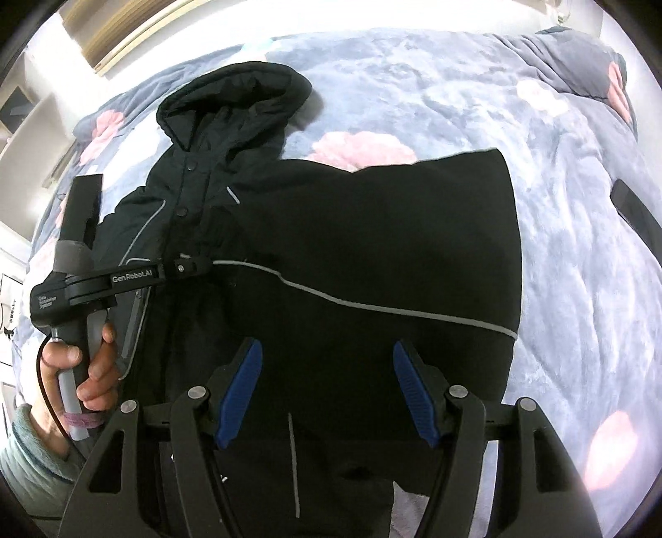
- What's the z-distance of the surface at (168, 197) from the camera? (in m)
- 0.282 metres.
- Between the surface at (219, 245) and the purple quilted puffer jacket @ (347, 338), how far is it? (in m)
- The camera can't see the purple quilted puffer jacket from here.
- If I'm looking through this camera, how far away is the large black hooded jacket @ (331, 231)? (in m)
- 0.224 metres.
